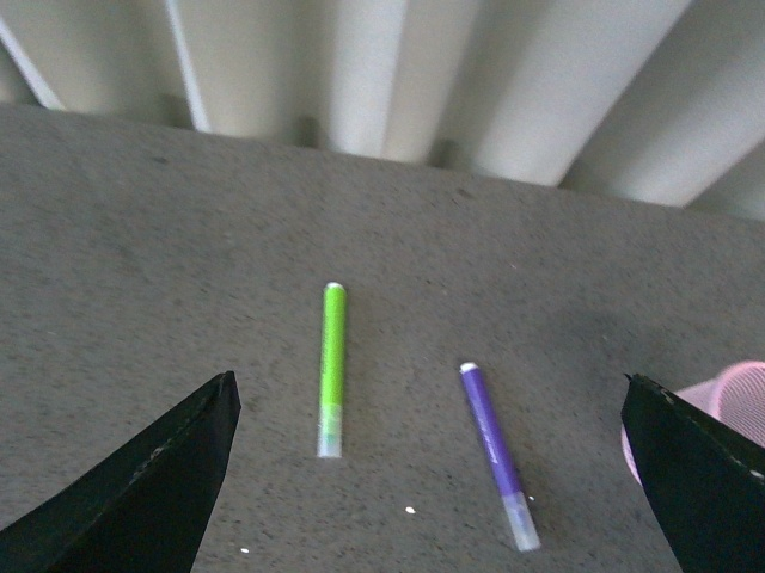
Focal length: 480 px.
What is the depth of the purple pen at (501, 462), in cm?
32.3
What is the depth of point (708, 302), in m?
0.45
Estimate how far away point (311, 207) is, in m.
0.43
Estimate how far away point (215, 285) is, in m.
0.38
